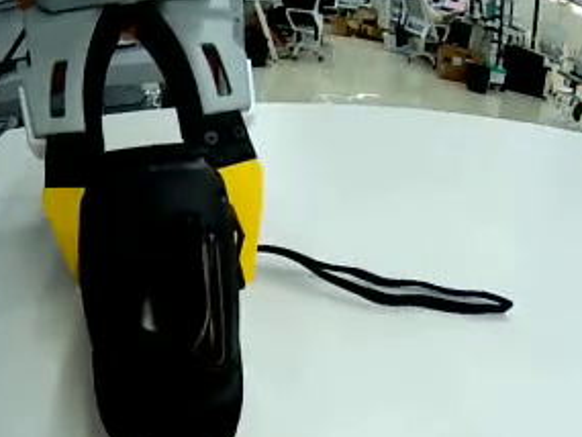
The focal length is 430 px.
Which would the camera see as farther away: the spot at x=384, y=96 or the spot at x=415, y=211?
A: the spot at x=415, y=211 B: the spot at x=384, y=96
B: the spot at x=384, y=96

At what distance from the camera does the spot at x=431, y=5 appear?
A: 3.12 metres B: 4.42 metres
B: 4.42 metres

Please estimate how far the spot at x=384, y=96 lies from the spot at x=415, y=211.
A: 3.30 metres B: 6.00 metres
A: 3.30 metres

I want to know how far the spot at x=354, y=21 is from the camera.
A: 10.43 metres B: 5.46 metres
B: 5.46 metres

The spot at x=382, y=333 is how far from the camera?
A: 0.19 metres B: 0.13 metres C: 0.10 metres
A: 0.19 metres

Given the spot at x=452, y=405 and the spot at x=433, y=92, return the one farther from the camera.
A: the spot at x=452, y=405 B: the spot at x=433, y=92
B: the spot at x=433, y=92

